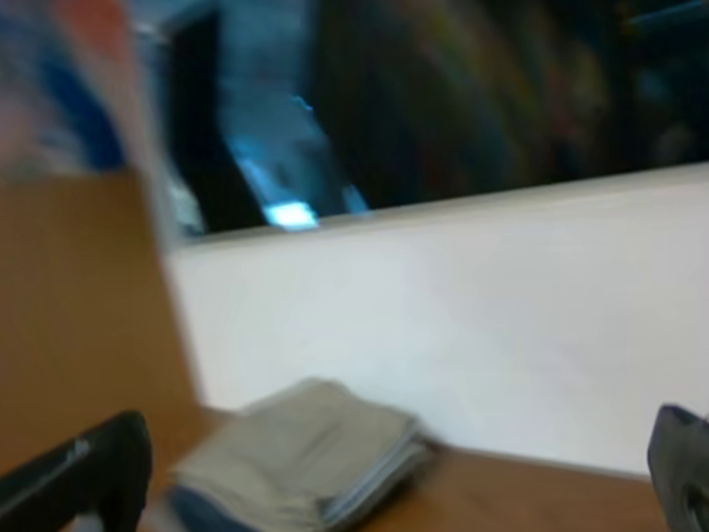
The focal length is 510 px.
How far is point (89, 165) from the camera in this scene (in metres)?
1.051

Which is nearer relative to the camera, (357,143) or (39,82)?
(357,143)

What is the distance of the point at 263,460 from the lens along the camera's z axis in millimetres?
726

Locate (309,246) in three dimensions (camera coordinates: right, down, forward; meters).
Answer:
(-0.075, -0.033, 0.879)

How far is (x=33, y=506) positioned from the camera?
7.0 centimetres

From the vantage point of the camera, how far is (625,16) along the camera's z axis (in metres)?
0.562

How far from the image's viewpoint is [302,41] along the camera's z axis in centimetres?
83.1

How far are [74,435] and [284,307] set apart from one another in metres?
0.461

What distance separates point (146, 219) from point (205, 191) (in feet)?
0.542

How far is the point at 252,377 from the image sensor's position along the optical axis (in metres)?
1.078

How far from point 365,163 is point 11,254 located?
64.4 centimetres

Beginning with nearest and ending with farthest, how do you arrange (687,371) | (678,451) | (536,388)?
1. (678,451)
2. (687,371)
3. (536,388)

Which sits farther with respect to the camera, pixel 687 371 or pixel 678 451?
pixel 687 371

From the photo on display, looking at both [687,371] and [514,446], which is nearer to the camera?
[687,371]

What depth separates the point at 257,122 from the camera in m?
0.933

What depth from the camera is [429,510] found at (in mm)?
654

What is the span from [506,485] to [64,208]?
0.918m

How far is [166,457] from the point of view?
0.993m

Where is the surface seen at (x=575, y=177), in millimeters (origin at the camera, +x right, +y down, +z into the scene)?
(284, -114, 630)

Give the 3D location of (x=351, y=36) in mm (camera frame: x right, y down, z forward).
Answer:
(-4, -351, 776)

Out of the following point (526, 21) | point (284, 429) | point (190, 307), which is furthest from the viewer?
point (190, 307)

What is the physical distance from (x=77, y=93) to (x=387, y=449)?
903 mm

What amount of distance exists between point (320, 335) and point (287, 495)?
31.7cm
